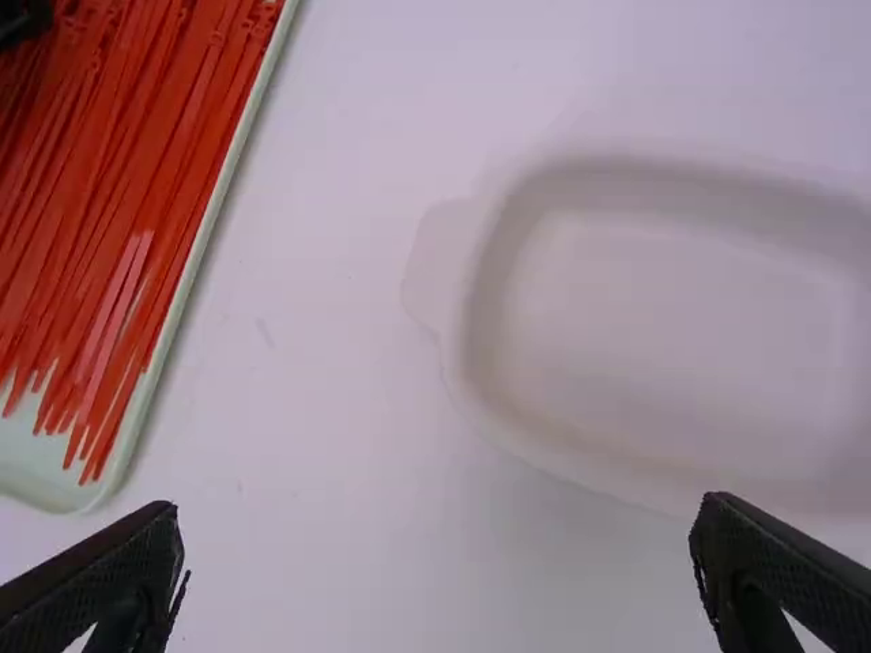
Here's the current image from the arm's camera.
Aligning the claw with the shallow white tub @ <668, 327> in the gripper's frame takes 0.105 meters to the right and 0.032 meters down.
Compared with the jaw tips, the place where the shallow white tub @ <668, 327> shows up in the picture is higher.
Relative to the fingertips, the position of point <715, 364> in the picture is higher.
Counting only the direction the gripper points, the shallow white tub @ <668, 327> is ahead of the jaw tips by 0.152 meters.
